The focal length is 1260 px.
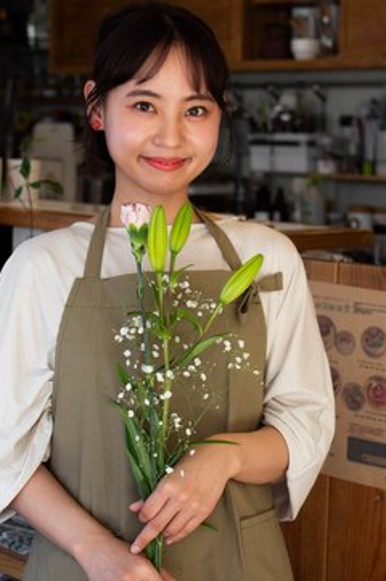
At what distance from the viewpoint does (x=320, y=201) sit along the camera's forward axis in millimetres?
5563

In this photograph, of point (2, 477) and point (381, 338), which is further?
point (381, 338)

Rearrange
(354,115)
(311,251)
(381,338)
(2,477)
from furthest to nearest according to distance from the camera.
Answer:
1. (354,115)
2. (311,251)
3. (381,338)
4. (2,477)

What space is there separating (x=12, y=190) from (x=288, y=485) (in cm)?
162

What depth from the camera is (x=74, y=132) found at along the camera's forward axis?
20.6 ft

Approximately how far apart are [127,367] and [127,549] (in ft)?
0.78

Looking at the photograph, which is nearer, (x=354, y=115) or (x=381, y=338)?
(x=381, y=338)

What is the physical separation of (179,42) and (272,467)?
0.56m

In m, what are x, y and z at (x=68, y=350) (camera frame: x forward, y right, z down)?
(1.63, -0.16, 0.08)

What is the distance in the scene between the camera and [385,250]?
15.6 feet

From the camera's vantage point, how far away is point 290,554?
2291mm

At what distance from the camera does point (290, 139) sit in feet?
18.3

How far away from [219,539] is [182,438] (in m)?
0.14

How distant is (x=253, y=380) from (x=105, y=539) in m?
0.30

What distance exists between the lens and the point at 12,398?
1.62 m

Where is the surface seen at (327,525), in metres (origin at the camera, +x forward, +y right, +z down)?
(2.22, 0.24, 0.41)

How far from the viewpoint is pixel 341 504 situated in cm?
220

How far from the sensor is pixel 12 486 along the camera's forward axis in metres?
1.61

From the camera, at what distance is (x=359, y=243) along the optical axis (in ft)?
8.89

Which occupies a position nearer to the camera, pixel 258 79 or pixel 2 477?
pixel 2 477

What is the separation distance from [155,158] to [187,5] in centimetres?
443

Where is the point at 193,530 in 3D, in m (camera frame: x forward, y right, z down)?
(1.60, 0.00, 0.30)

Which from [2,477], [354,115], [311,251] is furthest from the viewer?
[354,115]
